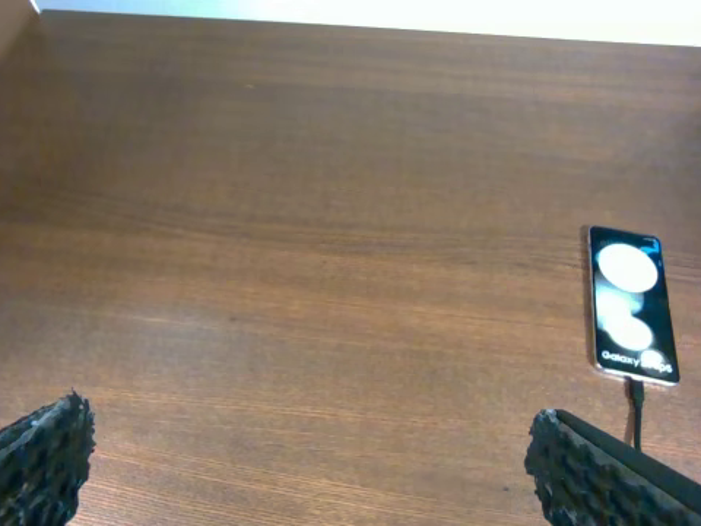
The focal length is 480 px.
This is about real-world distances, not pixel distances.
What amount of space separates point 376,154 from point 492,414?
0.32 m

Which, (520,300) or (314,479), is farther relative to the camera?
(520,300)

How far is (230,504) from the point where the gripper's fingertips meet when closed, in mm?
328

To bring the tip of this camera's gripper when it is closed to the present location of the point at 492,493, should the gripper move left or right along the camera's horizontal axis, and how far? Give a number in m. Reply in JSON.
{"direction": "right", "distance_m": 0.121}

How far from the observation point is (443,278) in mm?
491

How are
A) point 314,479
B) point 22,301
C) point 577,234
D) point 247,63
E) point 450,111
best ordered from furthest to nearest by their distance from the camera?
point 247,63, point 450,111, point 577,234, point 22,301, point 314,479

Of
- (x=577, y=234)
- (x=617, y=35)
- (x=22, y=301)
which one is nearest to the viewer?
(x=22, y=301)

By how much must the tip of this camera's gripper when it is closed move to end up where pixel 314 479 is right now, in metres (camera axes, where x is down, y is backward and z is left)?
(0.142, -0.287, 0.022)

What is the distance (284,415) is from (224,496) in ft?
0.26

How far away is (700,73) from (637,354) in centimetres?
47.9

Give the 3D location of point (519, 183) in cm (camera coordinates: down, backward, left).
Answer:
(-9.3, -56.5, -19.6)

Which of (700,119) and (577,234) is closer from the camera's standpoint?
(577,234)

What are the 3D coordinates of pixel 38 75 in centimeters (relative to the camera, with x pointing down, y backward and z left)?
(-26.8, -64.3, 44.4)

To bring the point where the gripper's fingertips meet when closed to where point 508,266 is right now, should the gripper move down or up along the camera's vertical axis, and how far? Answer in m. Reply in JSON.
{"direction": "up", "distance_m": 0.030}

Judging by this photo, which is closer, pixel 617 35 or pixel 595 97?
pixel 595 97

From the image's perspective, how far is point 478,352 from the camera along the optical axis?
449 mm

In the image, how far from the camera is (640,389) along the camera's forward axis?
0.44 m

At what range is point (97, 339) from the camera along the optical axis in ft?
1.43

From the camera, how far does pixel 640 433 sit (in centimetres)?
41.5

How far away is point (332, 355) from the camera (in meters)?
0.44

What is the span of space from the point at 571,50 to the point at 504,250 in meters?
0.39

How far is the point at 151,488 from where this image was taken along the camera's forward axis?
1.219ft

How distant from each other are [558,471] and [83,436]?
93 millimetres

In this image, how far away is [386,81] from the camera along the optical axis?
0.66 meters

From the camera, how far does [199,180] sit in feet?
1.80

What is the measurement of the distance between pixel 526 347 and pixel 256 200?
0.32m

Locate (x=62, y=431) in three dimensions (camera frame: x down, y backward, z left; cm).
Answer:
(3.1, -8.2, 5.2)
